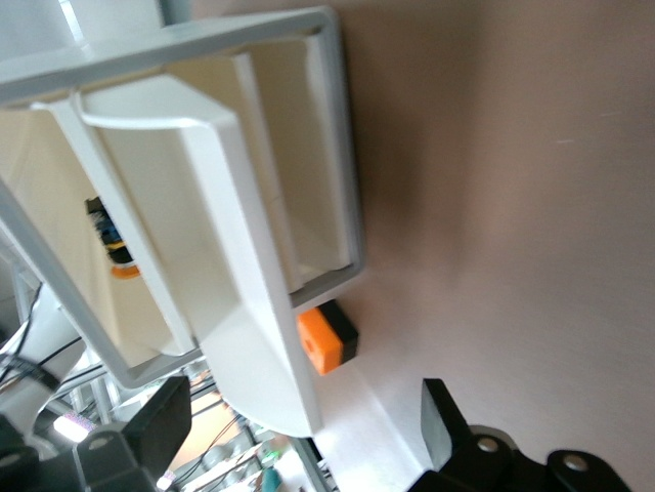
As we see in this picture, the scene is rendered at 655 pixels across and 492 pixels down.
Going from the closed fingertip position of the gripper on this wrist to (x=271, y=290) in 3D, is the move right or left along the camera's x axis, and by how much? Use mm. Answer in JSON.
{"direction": "left", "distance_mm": 23}

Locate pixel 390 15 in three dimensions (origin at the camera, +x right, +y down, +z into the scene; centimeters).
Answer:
(4.3, -16.9, 28.5)

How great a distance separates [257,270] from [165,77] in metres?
0.148

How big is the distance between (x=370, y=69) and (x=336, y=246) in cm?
19.9

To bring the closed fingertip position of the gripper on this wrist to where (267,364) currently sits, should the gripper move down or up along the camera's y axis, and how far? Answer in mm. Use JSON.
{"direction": "down", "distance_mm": 40}

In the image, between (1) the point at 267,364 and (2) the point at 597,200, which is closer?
(2) the point at 597,200

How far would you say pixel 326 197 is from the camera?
427mm

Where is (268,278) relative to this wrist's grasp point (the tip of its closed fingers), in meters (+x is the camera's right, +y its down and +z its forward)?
(-0.024, -0.047, 0.057)

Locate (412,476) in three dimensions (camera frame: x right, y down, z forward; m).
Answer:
(0.125, 0.344, 0.601)

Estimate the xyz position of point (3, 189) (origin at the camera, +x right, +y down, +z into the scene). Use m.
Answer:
(-0.225, -0.042, 0.270)

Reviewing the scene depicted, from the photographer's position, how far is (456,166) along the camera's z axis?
0.283 m

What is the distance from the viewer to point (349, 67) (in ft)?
1.152

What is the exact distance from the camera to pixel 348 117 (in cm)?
37.2

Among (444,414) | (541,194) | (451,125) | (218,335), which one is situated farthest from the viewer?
(218,335)

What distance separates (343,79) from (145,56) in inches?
6.46

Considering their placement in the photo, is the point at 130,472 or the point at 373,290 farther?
the point at 373,290

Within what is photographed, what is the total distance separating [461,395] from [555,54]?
0.312 m

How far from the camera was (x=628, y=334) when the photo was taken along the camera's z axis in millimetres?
218

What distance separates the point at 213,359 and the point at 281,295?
0.620 feet

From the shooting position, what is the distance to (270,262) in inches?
8.55

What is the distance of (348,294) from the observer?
555 millimetres

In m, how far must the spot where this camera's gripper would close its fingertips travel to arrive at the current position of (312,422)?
0.164

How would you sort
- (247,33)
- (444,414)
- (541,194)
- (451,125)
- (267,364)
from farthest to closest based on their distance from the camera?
(267,364) > (247,33) > (451,125) > (541,194) > (444,414)

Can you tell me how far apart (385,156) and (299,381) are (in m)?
0.206

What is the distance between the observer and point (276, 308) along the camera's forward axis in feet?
0.769

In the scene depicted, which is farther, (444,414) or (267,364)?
(267,364)

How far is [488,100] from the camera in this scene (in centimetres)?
24.0
